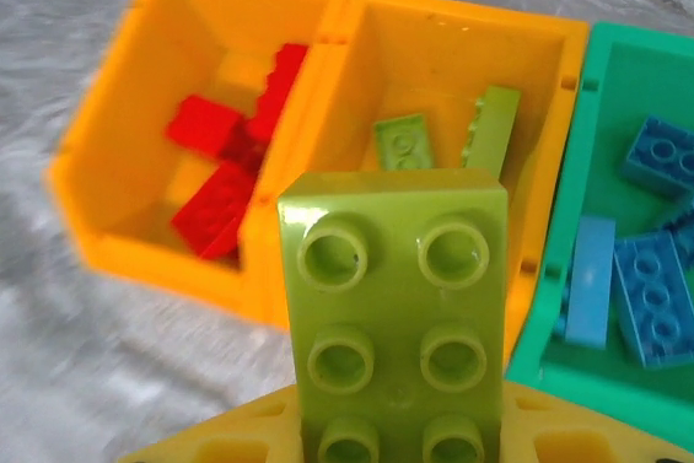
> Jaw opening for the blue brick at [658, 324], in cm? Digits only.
3.5
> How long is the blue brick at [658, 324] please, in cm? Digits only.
6.5
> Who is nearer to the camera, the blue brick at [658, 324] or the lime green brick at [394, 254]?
lime green brick
